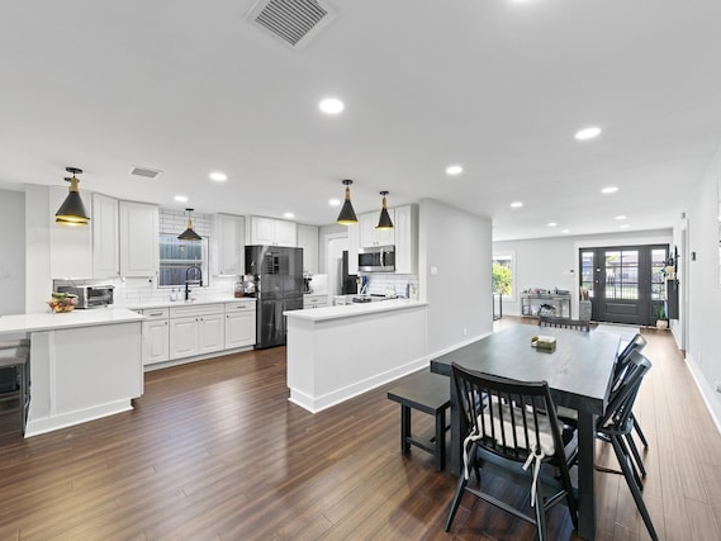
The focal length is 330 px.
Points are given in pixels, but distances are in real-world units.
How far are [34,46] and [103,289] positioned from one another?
3.61 meters

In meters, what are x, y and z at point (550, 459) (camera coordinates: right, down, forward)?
(0.95, 0.94, 1.65)

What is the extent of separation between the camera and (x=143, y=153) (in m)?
2.85

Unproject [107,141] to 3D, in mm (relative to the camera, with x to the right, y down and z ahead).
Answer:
(-1987, -1012, 2555)

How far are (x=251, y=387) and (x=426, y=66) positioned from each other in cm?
361

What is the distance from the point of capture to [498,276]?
10161 mm

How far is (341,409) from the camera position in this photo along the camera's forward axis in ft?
10.5

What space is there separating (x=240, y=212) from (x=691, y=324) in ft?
22.6

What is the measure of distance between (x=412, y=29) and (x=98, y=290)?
4721 mm

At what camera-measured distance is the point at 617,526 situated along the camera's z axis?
1762mm

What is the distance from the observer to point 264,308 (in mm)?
5661

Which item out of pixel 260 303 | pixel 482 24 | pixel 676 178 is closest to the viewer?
pixel 482 24

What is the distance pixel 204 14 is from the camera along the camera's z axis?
1.31 metres

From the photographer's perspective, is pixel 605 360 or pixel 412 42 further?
pixel 605 360

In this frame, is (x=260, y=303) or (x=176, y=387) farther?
(x=260, y=303)

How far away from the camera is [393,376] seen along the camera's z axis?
405cm

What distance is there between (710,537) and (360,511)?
1.80 metres

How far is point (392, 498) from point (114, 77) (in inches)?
111

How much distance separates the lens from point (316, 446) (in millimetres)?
2547

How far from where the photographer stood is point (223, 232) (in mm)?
5621

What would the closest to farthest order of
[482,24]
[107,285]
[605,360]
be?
[482,24] < [605,360] < [107,285]

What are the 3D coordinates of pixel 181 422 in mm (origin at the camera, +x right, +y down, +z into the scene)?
(-1612, 1370, 2942)
